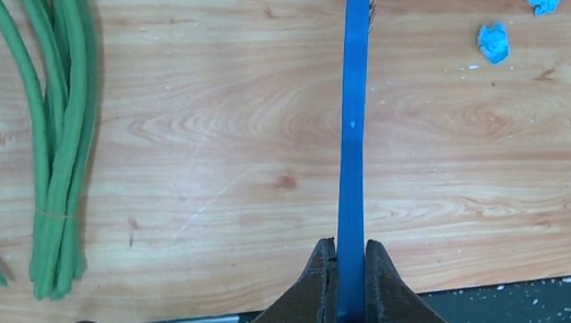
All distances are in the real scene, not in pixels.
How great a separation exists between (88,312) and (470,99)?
383 mm

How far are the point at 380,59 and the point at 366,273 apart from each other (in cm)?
32.9

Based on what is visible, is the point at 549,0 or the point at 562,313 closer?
the point at 549,0

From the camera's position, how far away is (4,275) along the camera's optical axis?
412mm

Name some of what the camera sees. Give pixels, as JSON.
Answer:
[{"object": "blue hand brush", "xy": [355, 111]}]

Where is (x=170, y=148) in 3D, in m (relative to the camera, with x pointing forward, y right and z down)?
(0.410, -0.093, -0.010)

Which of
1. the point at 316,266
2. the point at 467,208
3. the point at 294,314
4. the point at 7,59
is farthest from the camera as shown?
the point at 467,208

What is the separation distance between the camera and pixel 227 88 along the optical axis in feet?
1.336

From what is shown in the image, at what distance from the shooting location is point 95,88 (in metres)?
0.389

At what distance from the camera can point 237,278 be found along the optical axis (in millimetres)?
424

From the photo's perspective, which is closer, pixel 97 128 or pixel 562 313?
pixel 97 128

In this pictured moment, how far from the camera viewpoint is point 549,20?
41.5cm

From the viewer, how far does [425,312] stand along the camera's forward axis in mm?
86

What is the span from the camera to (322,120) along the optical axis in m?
0.414

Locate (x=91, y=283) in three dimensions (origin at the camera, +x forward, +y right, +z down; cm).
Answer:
(41.7, -16.1, 10.3)

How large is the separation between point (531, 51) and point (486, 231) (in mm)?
175

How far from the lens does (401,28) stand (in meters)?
0.409

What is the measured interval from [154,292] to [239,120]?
0.166 metres
